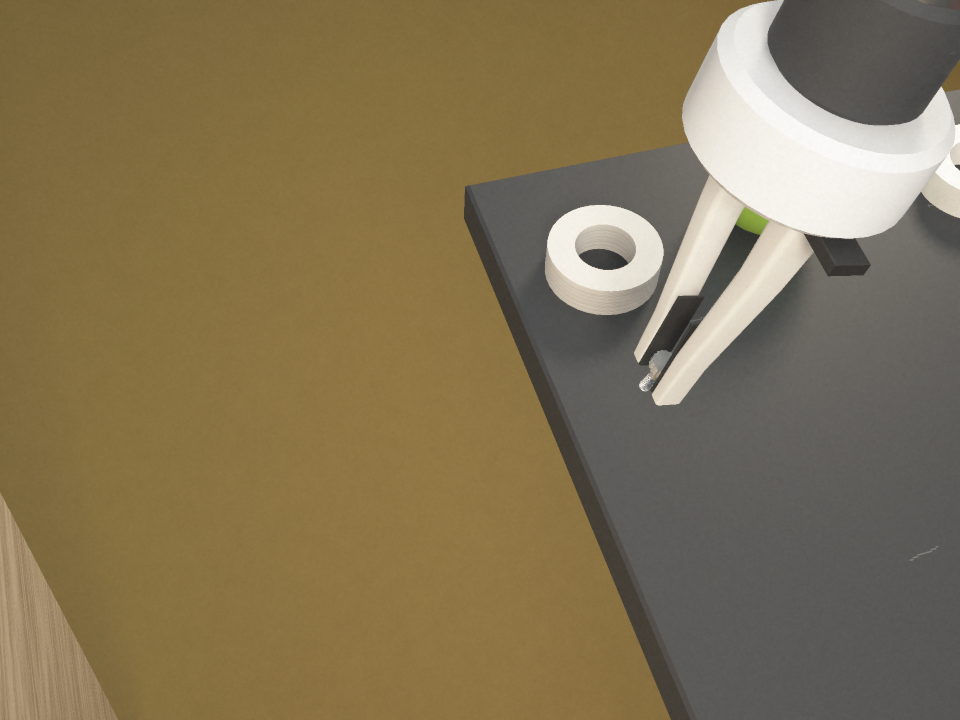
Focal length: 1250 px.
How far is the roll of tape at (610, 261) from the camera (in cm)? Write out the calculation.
True size ~ 5.9 cm
Edge pixels: (547, 248), (659, 271)
Size in pixels = sqrt((659 - 547)**2 + (271 - 248)**2) = 114 px
Distance = focal length * true size / size in pixels = 1250 * 5.9 / 114 = 64.7 cm
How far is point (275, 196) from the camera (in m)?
1.83
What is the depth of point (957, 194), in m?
0.69
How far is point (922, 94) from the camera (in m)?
0.38
